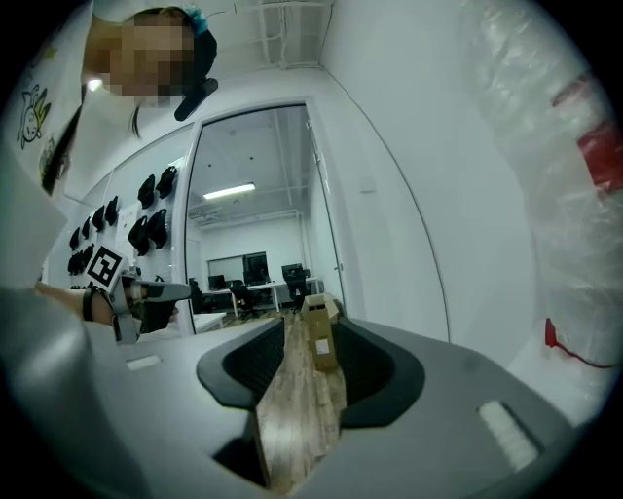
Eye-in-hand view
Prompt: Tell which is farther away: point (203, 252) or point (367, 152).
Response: Point (203, 252).

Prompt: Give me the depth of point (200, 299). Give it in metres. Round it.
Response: ~3.1 m.

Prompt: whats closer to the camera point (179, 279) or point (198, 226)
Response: Point (179, 279).

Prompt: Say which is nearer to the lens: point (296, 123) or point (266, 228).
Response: Point (296, 123).

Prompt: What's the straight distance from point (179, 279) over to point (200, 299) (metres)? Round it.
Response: ~3.4 m.

